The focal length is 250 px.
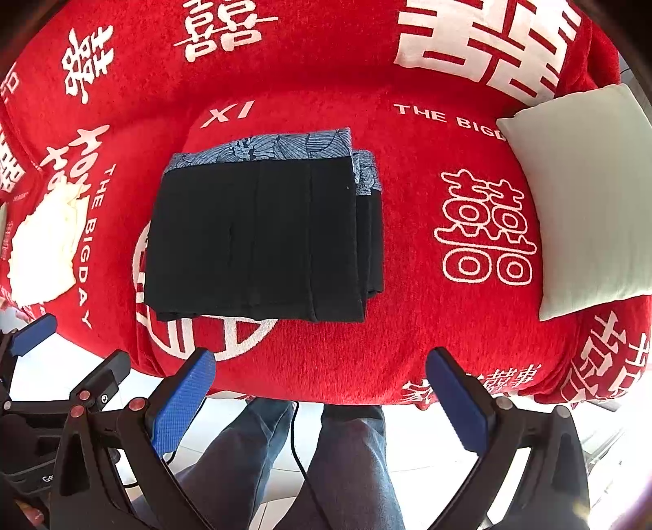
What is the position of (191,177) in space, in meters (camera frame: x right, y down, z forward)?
(-0.146, -0.113, 0.240)

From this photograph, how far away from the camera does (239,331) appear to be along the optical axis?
0.959 ft

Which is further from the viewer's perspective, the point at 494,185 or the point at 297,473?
the point at 297,473

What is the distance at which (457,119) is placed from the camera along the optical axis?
0.325 meters

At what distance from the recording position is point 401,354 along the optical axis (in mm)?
282

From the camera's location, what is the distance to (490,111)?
318 mm

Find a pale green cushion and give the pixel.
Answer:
(582, 195)

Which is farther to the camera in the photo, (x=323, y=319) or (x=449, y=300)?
(x=449, y=300)

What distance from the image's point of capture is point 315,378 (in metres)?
0.295

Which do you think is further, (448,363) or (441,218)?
(441,218)

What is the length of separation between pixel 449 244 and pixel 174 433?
1.062ft

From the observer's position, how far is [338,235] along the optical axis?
223 millimetres

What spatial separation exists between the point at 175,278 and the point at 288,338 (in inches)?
5.76

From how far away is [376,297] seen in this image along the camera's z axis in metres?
0.284

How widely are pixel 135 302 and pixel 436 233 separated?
451 mm

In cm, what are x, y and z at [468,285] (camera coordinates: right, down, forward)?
(18.6, 1.0, 27.8)

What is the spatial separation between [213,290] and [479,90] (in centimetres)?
51.7

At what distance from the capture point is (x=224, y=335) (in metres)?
0.295
